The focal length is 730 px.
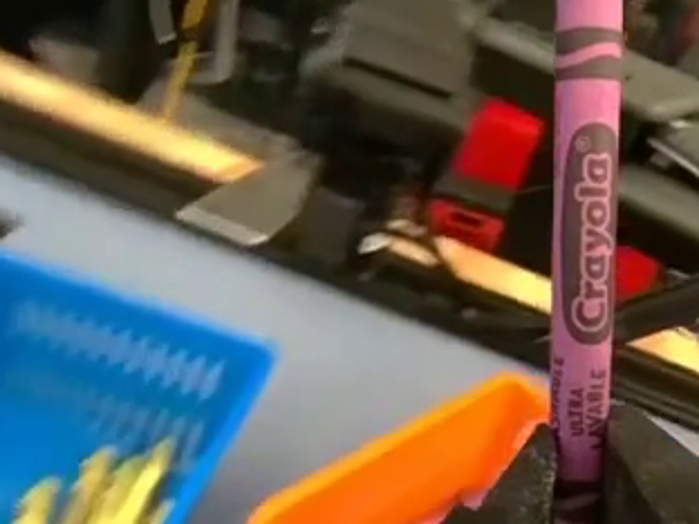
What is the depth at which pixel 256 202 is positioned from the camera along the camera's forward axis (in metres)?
0.48

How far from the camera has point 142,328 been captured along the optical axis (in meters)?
0.28

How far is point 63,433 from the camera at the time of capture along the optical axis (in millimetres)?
291

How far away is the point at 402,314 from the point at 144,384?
0.575 ft

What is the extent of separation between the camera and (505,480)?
0.244ft

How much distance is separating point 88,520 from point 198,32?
7.128 feet

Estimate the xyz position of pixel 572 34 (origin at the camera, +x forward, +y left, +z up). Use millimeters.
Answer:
(89, -28, 29)

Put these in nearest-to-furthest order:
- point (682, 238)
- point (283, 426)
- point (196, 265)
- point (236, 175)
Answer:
point (283, 426) < point (196, 265) < point (236, 175) < point (682, 238)

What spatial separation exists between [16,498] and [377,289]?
22.0cm

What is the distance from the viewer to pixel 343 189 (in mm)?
420

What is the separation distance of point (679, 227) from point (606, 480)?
67.3 centimetres

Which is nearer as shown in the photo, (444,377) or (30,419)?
(30,419)

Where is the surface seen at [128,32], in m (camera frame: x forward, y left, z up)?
(1.983, 0.534, 0.570)

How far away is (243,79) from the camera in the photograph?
2.62m

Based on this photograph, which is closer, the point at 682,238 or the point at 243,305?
the point at 243,305

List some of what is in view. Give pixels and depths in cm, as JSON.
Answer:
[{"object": "pink crayon", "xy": [583, 234], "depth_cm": 8.9}, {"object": "blue tray", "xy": [101, 354], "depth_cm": 28.7}]

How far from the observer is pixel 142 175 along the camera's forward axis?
0.48m

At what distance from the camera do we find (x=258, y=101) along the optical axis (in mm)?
2624
